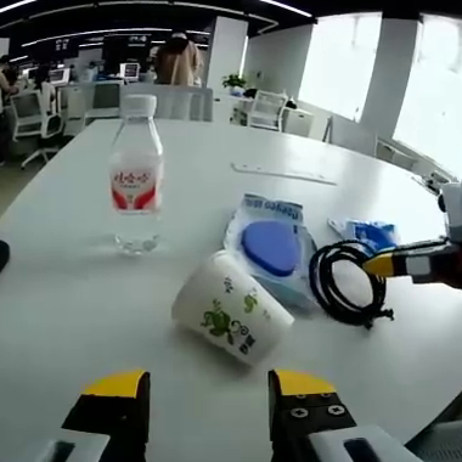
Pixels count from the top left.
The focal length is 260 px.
- If you read the photo like a line of Hebrew text, does the blue tissue pack come before or after the middle?
- before
- If a photographer sorted just the blue tissue pack and the white paper cup into near and far layers, would the white paper cup go in the foreground or the background?
- the foreground
- Right or left: which direction should I push the blue tissue pack to widen its gap from the photo's centre line?
- right
- A robot reported the blue tissue pack as the less distant object compared with the white paper cup. Was that report accurate?
- no
- Using screen coordinates where y increases downward, is the dy needed to move a cursor from the blue tissue pack to the white paper cup negative or positive?
- positive
